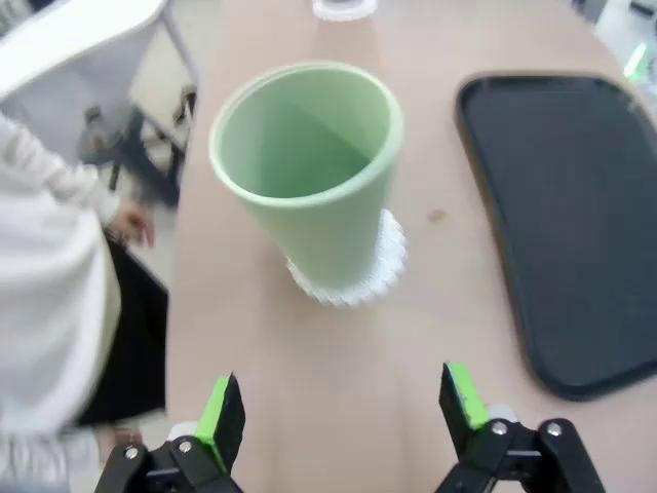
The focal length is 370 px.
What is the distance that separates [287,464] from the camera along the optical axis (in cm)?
24.1

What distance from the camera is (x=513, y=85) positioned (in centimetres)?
34.8

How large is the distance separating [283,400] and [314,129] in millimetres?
190

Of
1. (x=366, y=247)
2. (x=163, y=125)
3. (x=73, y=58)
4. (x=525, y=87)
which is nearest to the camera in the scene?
(x=366, y=247)

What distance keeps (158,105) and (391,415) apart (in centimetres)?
198.2

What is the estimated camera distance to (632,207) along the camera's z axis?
274 mm

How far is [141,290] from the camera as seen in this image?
51.7 cm

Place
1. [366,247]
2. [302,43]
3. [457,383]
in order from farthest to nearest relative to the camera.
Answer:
[302,43], [366,247], [457,383]

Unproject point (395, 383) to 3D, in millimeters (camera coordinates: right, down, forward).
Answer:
(50, 96, 255)

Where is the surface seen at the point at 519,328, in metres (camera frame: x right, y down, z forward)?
(0.147, 0.059, 0.252)

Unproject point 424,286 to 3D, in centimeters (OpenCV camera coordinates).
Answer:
(7.6, 2.7, 28.0)

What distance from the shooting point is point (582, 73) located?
0.356 metres

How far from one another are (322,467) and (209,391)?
0.105 meters

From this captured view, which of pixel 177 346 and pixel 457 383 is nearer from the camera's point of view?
pixel 457 383

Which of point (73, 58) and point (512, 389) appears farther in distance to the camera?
point (73, 58)

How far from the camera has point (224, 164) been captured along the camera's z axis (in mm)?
155

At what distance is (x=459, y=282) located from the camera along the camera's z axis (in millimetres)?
277

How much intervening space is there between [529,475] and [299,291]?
0.228 metres

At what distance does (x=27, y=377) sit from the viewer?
0.282 meters

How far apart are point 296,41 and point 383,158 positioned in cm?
38.2

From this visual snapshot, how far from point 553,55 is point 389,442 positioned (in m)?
0.484

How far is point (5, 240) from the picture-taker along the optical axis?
276 mm

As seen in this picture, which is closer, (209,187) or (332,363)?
(332,363)
